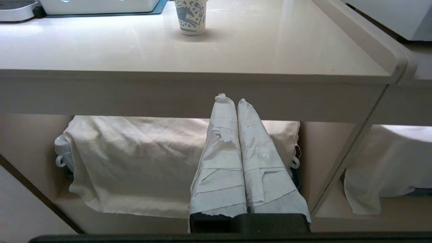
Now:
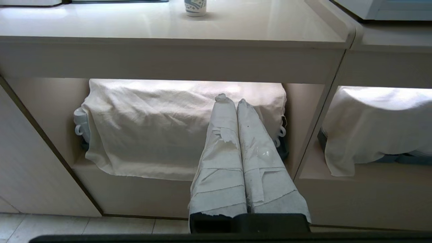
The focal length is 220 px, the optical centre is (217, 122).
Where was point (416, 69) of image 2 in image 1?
out of view
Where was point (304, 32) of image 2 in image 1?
[333, 60]
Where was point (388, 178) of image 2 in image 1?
[421, 217]
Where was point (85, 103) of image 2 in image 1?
[68, 129]
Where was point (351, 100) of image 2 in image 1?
[378, 128]
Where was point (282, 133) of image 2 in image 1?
[296, 165]
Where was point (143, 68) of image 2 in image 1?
[126, 104]
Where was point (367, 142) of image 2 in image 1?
[396, 177]
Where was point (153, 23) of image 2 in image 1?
[139, 46]
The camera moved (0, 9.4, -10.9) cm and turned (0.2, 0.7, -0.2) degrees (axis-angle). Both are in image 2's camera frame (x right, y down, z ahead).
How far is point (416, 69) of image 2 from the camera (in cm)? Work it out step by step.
Same point in image 1: out of view, so can't triangulate
Estimated depth ≈ 47.5 cm
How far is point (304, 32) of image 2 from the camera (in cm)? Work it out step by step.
Same point in image 1: (333, 60)
Lens distortion: small
Corrected for the turn = (333, 60) rotated by (-0.2, -0.7, 0.2) degrees = (330, 62)
Parallax in y = 62 - 32 = 30 px
Pixels from centre = 62 - 122 = -60 px
Depth = (focal length × move down - pixels from centre × move ahead) / parallax = (220 × 9.4 - (-60) × (-10.9)) / 30 = (2068 - 654) / 30 = 1414 / 30 = 47.1 cm
